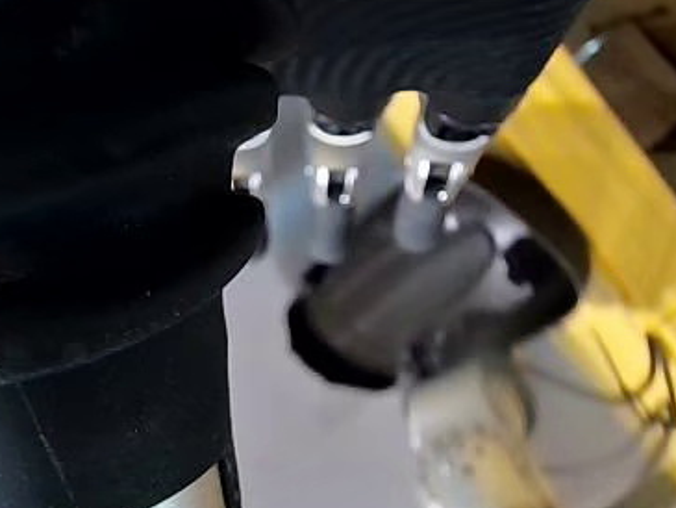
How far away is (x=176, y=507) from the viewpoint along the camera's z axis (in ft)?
0.268

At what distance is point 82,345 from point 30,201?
17mm

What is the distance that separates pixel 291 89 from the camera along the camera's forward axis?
0.395ft

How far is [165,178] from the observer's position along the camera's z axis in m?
0.061

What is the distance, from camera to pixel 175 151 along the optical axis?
0.060 m

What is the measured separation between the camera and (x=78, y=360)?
59mm

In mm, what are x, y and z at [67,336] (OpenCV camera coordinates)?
(-29, 9, 57)

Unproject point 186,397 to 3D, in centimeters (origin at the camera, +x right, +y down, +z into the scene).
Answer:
(-2.2, 2.1, 7.7)

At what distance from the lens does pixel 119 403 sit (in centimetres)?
7.0

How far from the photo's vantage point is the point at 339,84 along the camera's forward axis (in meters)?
0.116

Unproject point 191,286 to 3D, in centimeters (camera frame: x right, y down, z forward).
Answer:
(-1.8, 0.4, 6.6)

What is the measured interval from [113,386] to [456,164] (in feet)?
0.399

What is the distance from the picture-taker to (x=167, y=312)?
0.209ft

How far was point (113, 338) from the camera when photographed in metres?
0.059
